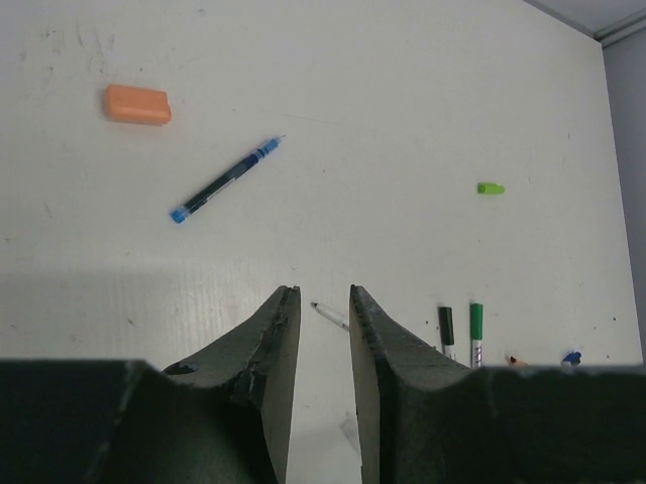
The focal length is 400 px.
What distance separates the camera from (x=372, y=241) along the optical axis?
39.7cm

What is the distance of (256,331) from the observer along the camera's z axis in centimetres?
9.6

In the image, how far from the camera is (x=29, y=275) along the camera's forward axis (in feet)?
0.816

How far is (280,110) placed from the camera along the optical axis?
356 millimetres

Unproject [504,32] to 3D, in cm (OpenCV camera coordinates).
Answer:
(25.9, -30.6, 56.1)

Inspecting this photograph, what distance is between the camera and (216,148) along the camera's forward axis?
1.056ft

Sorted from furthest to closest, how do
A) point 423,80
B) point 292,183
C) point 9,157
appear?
point 423,80, point 292,183, point 9,157

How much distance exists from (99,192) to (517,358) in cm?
49.5

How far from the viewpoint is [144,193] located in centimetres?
29.0

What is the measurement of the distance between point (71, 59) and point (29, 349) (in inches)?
7.76

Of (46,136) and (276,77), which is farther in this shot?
(276,77)

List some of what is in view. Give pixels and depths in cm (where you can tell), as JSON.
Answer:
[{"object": "orange cap", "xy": [137, 104], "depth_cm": 27.7}, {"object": "green-capped pen", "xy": [475, 328], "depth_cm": 45.4}, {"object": "black-capped pen", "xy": [444, 328], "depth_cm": 42.8}, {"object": "thin clear pen", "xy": [328, 314]}, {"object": "dark blue pen", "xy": [226, 180], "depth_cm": 31.5}, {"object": "light green cap", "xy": [491, 188], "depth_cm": 49.3}]

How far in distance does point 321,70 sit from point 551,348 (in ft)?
1.549

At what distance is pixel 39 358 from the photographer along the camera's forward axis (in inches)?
9.72

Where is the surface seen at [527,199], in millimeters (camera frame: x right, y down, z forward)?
(284, -65, 547)

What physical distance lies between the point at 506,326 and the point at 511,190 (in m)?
0.181

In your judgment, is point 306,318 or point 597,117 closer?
point 306,318

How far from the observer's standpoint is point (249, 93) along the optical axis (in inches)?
13.48
